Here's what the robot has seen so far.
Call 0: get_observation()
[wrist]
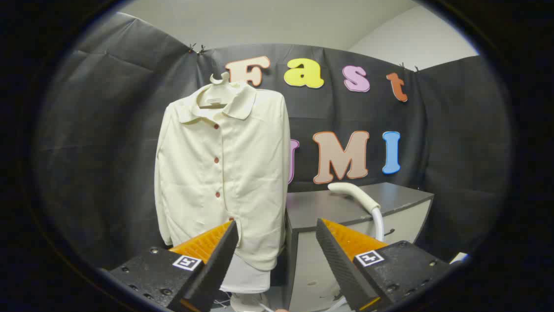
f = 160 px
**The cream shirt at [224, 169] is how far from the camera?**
Roughly 38.8cm from the viewpoint.

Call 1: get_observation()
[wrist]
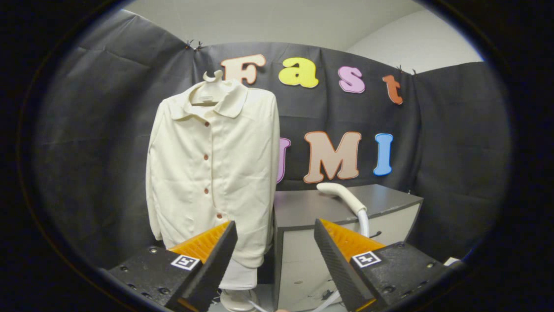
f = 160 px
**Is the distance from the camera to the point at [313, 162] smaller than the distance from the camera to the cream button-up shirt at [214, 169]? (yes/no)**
no

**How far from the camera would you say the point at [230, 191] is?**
I'd estimate 38.8cm.

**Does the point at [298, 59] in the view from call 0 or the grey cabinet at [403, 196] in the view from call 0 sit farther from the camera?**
It's the point at [298, 59] in the view from call 0.

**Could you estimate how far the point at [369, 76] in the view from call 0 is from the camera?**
About 77.2cm.

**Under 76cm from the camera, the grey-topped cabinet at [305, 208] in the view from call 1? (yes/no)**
yes

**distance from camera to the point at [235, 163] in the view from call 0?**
Roughly 39.0cm.

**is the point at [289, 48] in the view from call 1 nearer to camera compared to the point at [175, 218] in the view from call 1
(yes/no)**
no

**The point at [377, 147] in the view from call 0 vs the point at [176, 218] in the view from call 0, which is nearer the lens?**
That would be the point at [176, 218] in the view from call 0.

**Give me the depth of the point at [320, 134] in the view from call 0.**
79.7cm or so.

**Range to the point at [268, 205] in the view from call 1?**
It's about 40.6cm away.

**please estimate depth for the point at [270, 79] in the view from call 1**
Its depth is about 78.9cm.

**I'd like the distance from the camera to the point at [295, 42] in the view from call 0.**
That's 140.5cm.

